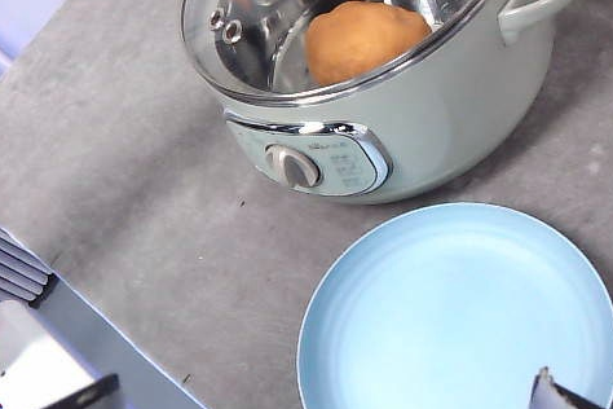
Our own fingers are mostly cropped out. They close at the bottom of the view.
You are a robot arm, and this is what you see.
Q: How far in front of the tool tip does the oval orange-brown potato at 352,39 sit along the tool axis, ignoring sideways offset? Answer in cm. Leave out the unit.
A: 30.7
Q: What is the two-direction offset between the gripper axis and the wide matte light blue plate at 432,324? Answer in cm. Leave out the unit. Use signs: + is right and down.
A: [7.0, 10.0]
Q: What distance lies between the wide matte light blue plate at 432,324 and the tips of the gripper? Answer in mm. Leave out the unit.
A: 270
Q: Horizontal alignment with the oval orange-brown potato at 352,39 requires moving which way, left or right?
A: right
